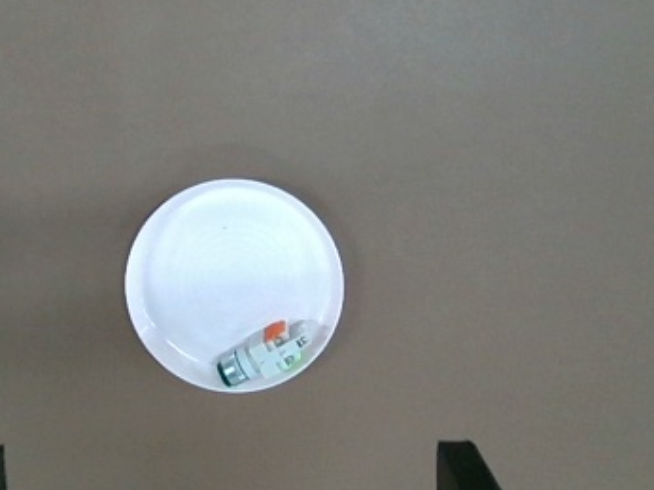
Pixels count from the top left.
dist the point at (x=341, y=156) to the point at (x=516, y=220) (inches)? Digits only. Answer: 6.3
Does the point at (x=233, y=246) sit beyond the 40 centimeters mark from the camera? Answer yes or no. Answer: Yes
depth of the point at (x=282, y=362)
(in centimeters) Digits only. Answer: 61.5
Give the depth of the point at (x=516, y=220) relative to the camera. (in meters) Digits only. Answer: 0.638
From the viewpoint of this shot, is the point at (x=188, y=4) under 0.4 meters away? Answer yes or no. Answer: No
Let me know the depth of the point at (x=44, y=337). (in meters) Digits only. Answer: 0.637
